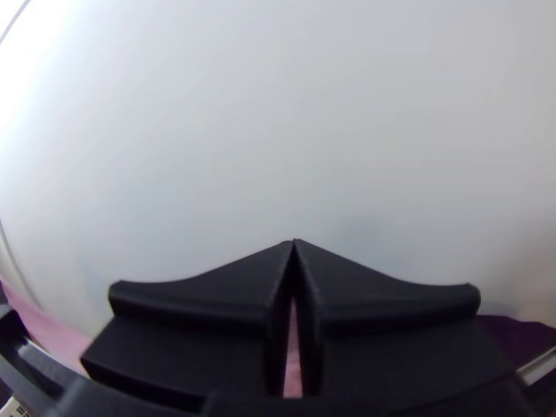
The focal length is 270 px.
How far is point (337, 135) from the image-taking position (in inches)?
14.25

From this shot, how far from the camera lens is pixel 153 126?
398 mm

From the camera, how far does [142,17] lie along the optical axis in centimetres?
34.1

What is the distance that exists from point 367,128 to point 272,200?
178 mm

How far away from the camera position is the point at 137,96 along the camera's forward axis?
1.265ft

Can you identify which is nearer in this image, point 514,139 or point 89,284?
point 514,139

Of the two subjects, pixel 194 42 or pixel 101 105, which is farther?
pixel 101 105

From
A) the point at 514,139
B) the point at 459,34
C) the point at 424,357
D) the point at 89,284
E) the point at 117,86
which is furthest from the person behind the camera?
the point at 89,284

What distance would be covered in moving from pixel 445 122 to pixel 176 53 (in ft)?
1.454

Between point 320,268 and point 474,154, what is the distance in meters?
0.418

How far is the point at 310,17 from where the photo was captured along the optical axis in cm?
30.9

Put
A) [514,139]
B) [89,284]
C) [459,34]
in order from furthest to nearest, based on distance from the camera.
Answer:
[89,284] > [514,139] > [459,34]

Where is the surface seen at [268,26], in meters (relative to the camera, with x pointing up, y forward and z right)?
(0.264, 0.322, -0.019)

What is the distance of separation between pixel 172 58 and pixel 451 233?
0.551 meters

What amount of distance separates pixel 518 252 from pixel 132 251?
794 millimetres

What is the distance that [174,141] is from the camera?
1.313 ft

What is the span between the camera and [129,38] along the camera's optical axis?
0.353m

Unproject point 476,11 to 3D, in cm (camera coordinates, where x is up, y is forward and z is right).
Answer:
(32.0, 25.2, 33.1)

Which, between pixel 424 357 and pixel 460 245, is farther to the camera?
pixel 460 245

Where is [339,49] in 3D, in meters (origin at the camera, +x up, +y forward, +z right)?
(0.226, 0.322, 0.086)

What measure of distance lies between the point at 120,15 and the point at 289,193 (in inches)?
18.80

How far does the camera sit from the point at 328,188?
1.274 ft

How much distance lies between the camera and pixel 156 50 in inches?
14.04
